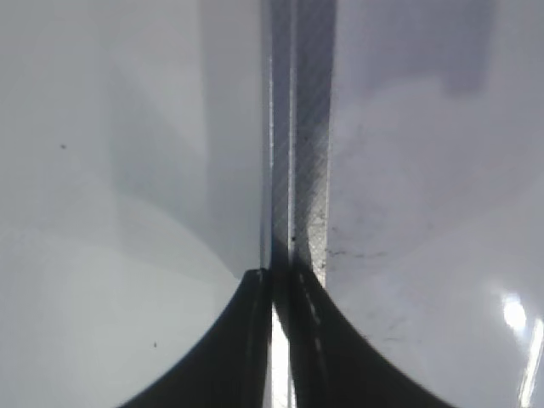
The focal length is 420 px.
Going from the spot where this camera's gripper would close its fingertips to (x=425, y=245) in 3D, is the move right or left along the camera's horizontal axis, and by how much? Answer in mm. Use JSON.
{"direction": "right", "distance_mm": 43}

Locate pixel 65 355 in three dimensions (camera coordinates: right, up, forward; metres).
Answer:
(-0.062, -0.050, 0.127)

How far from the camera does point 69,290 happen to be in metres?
0.12

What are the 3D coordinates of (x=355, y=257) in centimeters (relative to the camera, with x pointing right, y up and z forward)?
(2.5, -2.0, 12.3)

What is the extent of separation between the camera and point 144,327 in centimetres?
12.7

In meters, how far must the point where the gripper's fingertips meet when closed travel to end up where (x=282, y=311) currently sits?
0.004

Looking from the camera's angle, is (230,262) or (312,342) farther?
(230,262)

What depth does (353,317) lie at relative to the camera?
0.13m

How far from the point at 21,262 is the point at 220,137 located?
65 mm

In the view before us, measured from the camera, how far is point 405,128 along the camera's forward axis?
0.374 feet

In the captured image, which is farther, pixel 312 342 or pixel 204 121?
pixel 204 121

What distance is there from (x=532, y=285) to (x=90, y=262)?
0.443 ft

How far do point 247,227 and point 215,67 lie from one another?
45mm

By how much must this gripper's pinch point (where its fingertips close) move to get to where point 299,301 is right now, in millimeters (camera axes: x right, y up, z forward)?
(4, 9, -23)

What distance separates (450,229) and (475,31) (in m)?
0.06

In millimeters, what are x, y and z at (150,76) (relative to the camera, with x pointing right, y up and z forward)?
(-31, 29, 106)

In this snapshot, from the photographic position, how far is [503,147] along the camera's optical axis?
119mm

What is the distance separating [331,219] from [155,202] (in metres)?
0.05

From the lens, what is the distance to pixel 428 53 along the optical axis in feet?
0.36

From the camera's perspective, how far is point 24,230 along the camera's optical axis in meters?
0.11

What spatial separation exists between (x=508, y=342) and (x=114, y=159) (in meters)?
0.14

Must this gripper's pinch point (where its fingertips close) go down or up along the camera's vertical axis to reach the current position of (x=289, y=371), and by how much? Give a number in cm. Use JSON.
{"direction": "down", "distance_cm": 2.1}

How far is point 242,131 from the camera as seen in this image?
0.11m

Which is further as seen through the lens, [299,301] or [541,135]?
[541,135]

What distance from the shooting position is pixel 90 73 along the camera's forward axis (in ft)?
0.34
